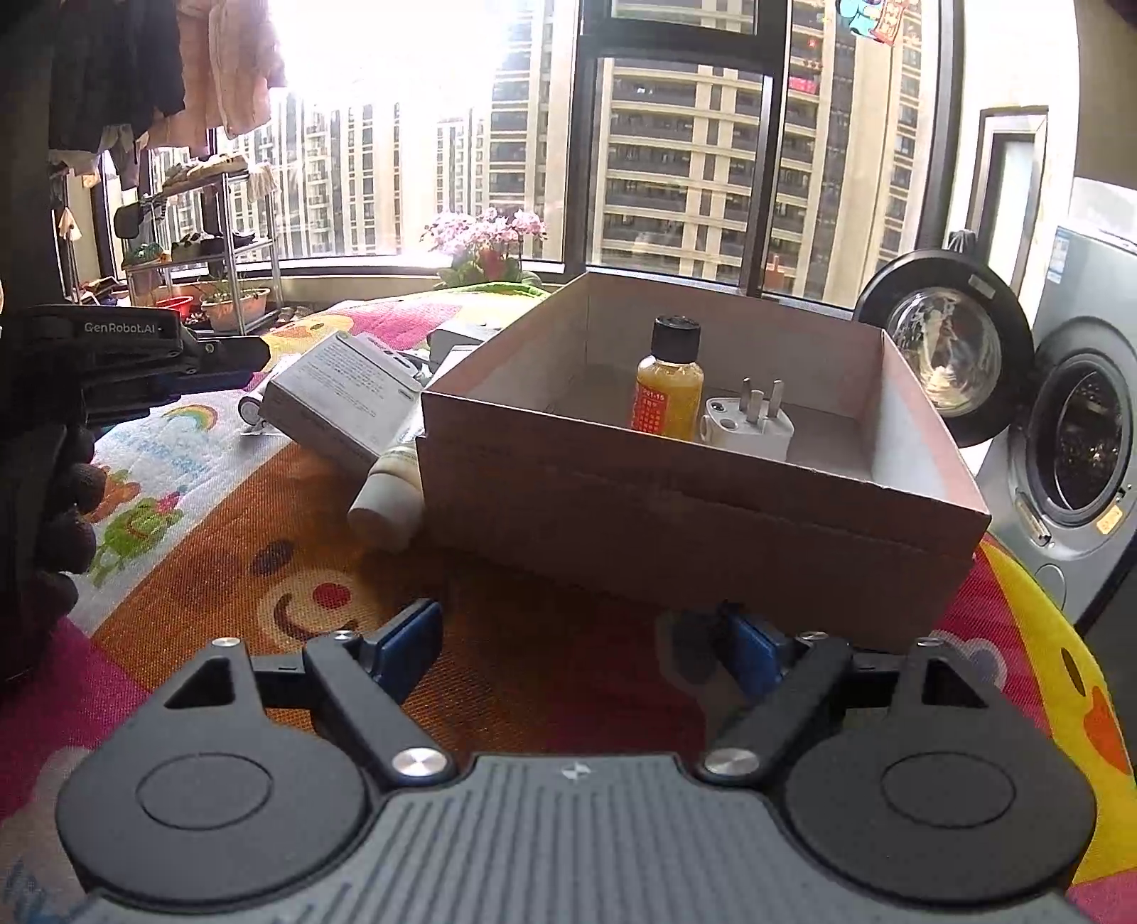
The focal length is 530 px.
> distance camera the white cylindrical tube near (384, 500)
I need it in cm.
About 20.0cm.
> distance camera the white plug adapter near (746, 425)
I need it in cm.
About 26.2cm.
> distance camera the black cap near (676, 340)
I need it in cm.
About 21.7cm.
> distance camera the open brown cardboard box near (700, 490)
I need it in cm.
About 16.4cm.
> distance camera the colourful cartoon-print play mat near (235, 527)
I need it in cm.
About 21.6cm.
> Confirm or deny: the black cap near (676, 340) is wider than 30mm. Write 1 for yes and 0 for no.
0
